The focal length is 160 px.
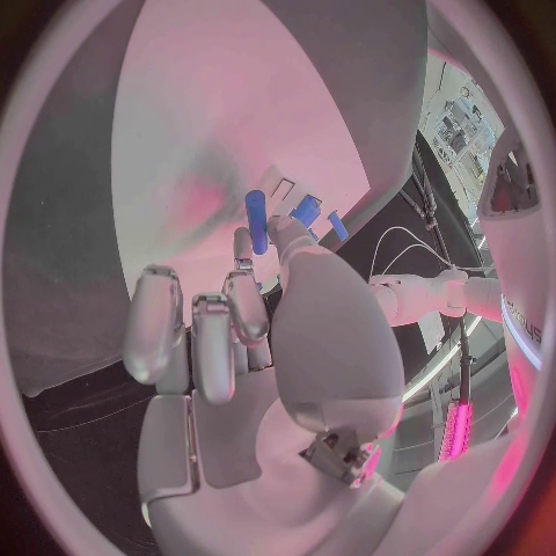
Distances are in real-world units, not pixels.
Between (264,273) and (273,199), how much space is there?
0.674ft

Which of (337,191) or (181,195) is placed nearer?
(181,195)

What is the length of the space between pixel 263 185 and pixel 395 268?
76.1cm

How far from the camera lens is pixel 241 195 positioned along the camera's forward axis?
123 millimetres

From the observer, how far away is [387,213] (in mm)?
585

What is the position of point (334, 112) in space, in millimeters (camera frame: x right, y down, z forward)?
(50, -108, 96)

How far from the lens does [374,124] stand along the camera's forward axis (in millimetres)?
128

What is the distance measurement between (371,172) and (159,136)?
11.90 inches

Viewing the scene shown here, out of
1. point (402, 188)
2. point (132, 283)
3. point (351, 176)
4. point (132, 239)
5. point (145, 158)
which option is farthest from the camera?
point (402, 188)

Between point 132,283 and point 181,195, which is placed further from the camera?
point 132,283

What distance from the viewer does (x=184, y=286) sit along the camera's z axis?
0.578ft

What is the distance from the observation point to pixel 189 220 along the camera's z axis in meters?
0.110

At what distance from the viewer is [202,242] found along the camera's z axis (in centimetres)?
14.0

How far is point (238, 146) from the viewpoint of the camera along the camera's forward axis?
0.086 m

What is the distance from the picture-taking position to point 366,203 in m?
0.365

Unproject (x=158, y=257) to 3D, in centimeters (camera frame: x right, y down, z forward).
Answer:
(-10.1, -1.4, 11.6)

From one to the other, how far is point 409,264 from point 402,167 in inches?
17.60
